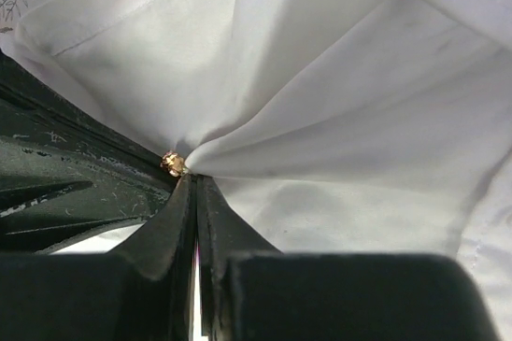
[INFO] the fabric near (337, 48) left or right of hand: right
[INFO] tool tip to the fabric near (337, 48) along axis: 1.4 cm
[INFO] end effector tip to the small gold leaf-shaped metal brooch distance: 1.2 cm
